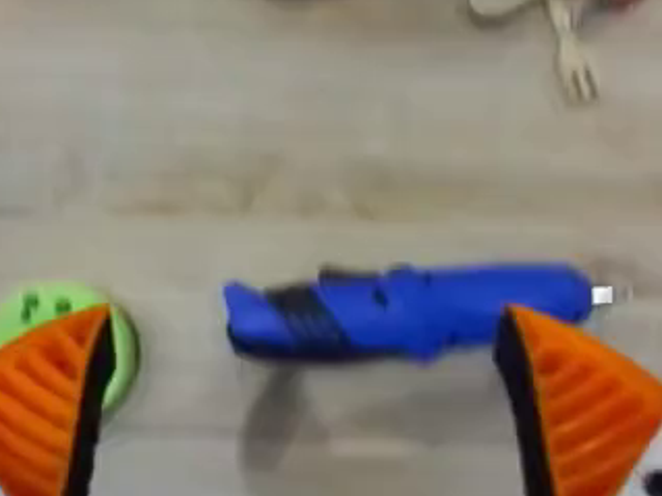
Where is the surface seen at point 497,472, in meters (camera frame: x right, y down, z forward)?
(0.093, 0.127, 0.429)

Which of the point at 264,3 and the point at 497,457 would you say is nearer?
the point at 497,457

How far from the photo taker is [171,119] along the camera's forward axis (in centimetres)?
48.9

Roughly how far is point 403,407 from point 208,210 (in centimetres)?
16.9

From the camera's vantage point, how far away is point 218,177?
47.8 cm

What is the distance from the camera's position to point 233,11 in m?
0.512

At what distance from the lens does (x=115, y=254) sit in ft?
1.517

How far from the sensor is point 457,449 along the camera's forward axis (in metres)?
0.432

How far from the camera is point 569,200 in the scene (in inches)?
18.75

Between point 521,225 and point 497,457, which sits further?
point 521,225

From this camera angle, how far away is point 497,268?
0.427 m

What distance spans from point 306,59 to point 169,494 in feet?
0.938

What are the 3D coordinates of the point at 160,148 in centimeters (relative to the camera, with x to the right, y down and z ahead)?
(-10.9, -6.3, 48.3)

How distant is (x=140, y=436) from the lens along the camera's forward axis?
0.432 m

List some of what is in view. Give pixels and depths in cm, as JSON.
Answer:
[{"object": "chunky blue electric screwdriver", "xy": [409, 312], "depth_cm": 41.1}]

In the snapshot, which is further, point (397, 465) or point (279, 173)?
point (279, 173)

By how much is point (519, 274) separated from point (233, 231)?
172 mm

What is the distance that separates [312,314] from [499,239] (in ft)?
0.434
